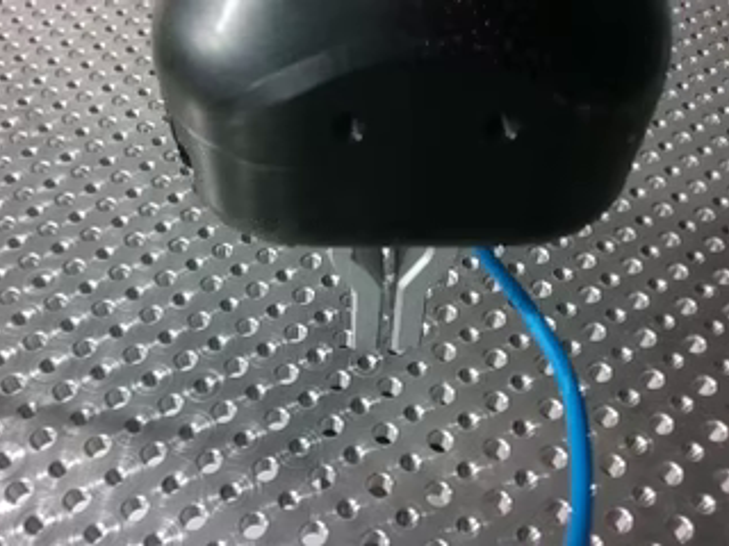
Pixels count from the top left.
Query: Is the spot at (35, 187) nearer the camera than the spot at (62, 85) is?
A) Yes
B) No
Result: A) Yes
Query: For the log: distance between the spot at (62, 85) and the spot at (552, 305)?
A) 51 centimetres
B) 29 centimetres
Result: B) 29 centimetres
Query: depth of the spot at (552, 305)
A) 30 centimetres
B) 18 centimetres
Result: A) 30 centimetres
Query: i need the depth for the spot at (702, 178)
A) 20 centimetres
B) 36 centimetres
Result: B) 36 centimetres
